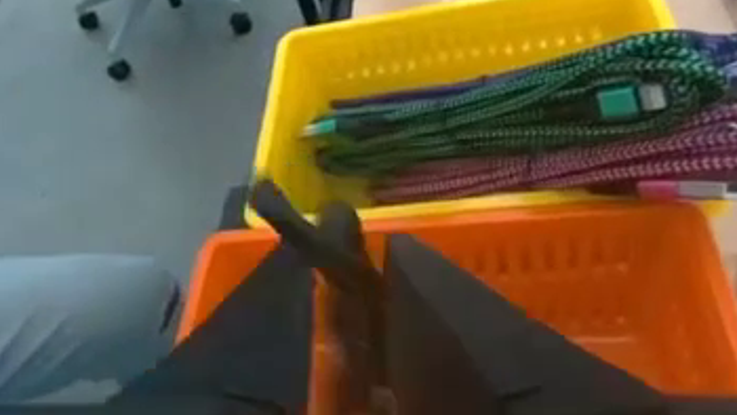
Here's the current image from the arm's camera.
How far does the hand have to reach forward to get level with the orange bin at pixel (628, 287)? 3.1 in
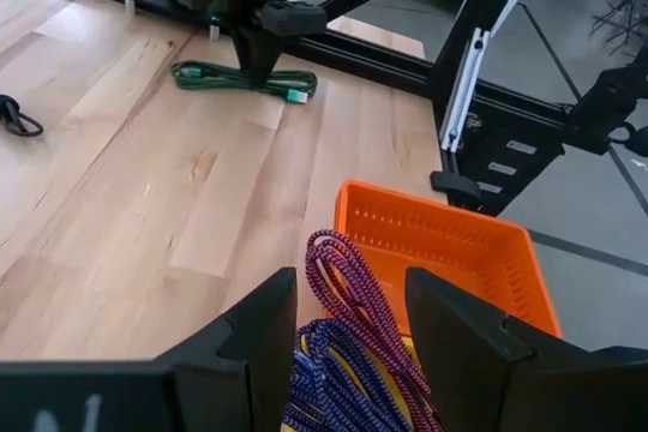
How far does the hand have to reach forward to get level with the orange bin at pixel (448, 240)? 7.7 in
